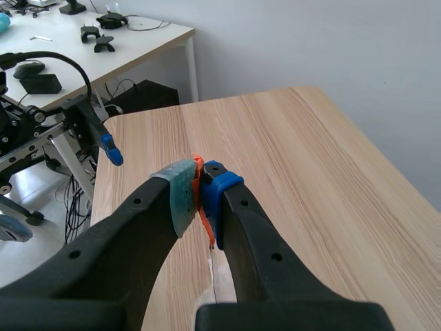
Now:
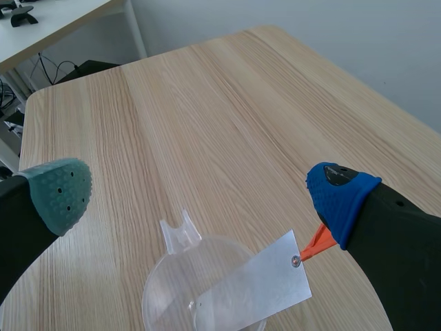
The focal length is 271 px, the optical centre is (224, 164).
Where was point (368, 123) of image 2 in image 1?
[384, 197]
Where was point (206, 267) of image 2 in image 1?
[233, 298]
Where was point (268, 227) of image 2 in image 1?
hidden
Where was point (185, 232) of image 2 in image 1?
[219, 266]
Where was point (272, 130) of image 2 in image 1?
[300, 190]
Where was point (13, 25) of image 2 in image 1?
[95, 51]
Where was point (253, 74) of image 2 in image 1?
[291, 133]
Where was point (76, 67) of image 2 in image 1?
[134, 85]
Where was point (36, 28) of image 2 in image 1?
[112, 56]
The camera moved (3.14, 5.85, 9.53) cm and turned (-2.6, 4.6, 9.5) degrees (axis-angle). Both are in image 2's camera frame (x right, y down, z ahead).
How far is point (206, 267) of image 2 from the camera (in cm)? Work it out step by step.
Match in image 1: (233, 298)
Lens distortion: small
With the camera's turn undone = (233, 298) rotated by (2.6, -4.6, -9.5) degrees = (232, 281)
Parallax in x = 232 - 206 = 26 px
Pixels from centre = 232 - 224 = 8 px
Depth = (focal length * move right - pixels from centre * move ahead) / parallax = (271 * 3.14 - 8 * 9.53) / 26 = (850.94 - 76.24) / 26 = 774.7 / 26 = 29.8 cm
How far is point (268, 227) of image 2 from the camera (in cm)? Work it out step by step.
Match in image 1: hidden, so can't triangulate
Depth: about 32.6 cm
